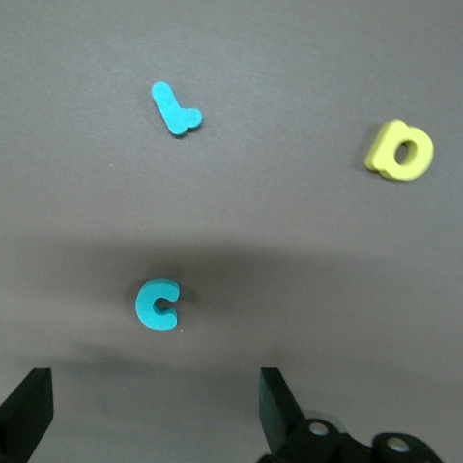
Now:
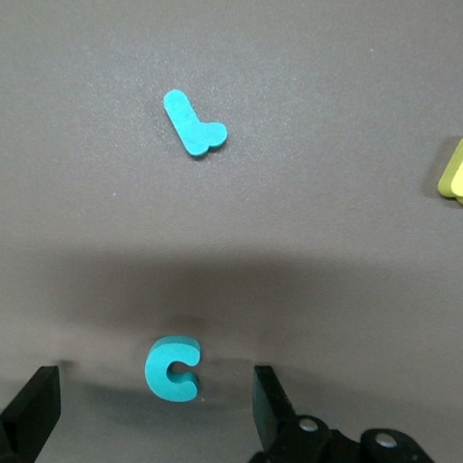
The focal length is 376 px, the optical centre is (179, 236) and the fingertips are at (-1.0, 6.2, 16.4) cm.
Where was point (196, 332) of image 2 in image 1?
[177, 277]
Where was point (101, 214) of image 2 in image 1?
[100, 180]
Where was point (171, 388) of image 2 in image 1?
[156, 319]
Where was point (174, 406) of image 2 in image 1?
[159, 335]
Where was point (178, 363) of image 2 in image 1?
[162, 299]
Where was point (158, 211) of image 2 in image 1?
[146, 179]
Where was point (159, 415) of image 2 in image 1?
[146, 353]
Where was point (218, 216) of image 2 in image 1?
[195, 183]
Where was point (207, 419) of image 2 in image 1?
[185, 348]
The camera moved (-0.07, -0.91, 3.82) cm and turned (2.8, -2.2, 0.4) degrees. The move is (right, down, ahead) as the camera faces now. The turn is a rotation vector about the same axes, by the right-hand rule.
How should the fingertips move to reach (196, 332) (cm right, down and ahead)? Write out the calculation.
Same point in image 1: (177, 277)
Lens distortion: small
With the camera's turn undone = (177, 277) rotated by (-2.8, 2.2, -0.4) degrees = (192, 296)
Disparity in y = 296 - 332 = -36 px
Pixels from centre = 296 - 236 = 60 px
Depth = (focal length · move down - pixels from centre · move ahead) / disparity = (376 · (-0.91) - 60 · 3.82) / (-36) = (-342.16 - 229.2) / (-36) = -571.36 / (-36) = 15.9 cm
Right of the camera = (x - centre x) · depth / focal length = (196 - 179) · 15.9 / 376 = 0.7 cm
Down from the camera = (y - centre y) · depth / focal length = (332 - 236) · 15.9 / 376 = 4.1 cm
Offset = (right, down, depth) - fingertips = (0.7, 4.1, 15.9) - (-1.0, 6.2, 16.4) = (1.7, -2.1, -0.5) cm
Between the fingers? no
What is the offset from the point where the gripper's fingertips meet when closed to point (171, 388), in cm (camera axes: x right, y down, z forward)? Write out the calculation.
Same point in image 1: (156, 319)
Lens distortion: small
With the camera's turn undone = (156, 319) rotated by (-2.8, 2.2, -0.4) degrees = (171, 338)
Disparity in y = 338 - 388 = -50 px
Pixels from centre = 338 - 236 = 102 px
Depth = (focal length · move down - pixels from centre · move ahead) / disparity = (376 · (-0.91) - 102 · 3.82) / (-50) = (-342.16 - 389.64) / (-50) = -731.8 / (-50) = 14.6 cm
Right of the camera = (x - centre x) · depth / focal length = (171 - 179) · 14.6 / 376 = -0.3 cm
Down from the camera = (y - centre y) · depth / focal length = (388 - 236) · 14.6 / 376 = 5.9 cm
Offset = (right, down, depth) - fingertips = (-0.3, 5.9, 14.6) - (-1.0, 6.2, 16.4) = (0.7, -0.3, -1.8) cm
Between the fingers? yes
